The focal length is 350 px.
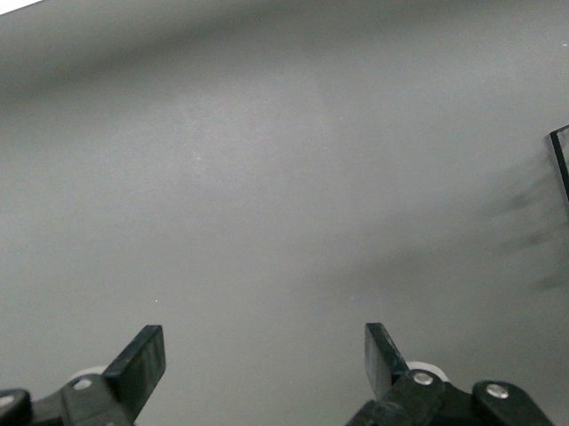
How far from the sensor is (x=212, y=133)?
541 mm

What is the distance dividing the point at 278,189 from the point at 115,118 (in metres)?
0.282

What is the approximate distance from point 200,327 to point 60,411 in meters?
0.510

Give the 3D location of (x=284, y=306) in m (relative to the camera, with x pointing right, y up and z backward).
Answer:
(-0.005, -0.150, -0.575)

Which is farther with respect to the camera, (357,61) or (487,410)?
(357,61)

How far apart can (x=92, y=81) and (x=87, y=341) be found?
0.434 metres

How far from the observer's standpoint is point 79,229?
566 millimetres

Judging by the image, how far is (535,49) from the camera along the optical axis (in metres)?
0.513

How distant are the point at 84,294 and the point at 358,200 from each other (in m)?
0.486

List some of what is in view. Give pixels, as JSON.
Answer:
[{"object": "holder", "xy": [560, 160]}]

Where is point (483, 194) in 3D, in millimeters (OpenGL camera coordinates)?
(311, 35, -544)

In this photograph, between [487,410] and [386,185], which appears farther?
[386,185]

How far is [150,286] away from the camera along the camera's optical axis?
1.889ft

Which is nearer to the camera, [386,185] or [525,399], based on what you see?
[525,399]

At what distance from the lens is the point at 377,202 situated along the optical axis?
21.61 inches

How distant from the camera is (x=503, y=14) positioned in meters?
0.507

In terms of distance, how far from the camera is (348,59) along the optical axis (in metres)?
0.522

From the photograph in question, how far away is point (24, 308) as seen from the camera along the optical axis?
585 mm
